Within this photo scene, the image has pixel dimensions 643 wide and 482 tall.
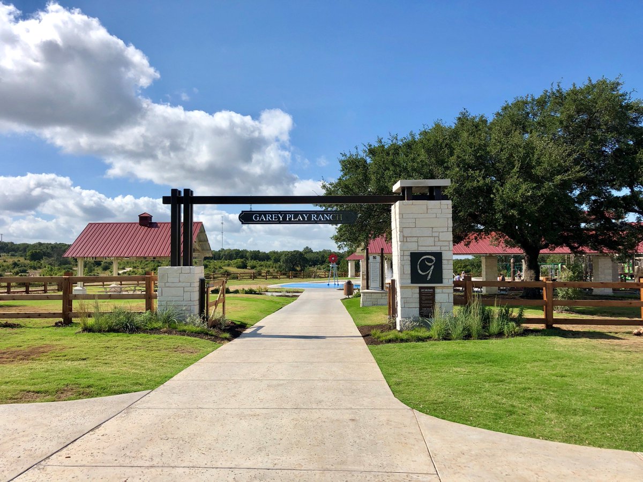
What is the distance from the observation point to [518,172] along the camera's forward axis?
1612 cm

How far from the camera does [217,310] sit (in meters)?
16.4

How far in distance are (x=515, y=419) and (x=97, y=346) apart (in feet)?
26.0

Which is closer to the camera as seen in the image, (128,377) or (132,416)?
(132,416)

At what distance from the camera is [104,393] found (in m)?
5.89

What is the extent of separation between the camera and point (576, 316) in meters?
16.1

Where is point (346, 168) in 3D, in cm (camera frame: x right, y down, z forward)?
(123, -351, 2114)

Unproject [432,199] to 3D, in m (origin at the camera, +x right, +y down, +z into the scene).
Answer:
(2.93, -1.10, 11.59)

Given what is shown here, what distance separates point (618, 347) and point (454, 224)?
1031 cm

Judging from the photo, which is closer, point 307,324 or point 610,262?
point 307,324

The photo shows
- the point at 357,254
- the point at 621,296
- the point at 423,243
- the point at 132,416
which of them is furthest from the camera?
the point at 357,254

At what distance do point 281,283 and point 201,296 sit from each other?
1461 inches

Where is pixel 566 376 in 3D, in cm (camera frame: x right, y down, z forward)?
(366, 202, 653)

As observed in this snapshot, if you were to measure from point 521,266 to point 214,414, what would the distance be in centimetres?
4443

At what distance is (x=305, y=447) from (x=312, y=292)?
2959 cm

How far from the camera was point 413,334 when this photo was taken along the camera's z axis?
33.6ft

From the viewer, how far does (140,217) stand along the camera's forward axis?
35.2 meters

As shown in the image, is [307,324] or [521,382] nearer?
[521,382]

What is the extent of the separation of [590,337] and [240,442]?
9.36m

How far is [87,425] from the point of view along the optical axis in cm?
473

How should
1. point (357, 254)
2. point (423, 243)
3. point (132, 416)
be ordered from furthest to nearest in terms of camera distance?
point (357, 254) → point (423, 243) → point (132, 416)

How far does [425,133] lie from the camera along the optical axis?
2094cm

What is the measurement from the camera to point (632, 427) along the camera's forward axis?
461 centimetres
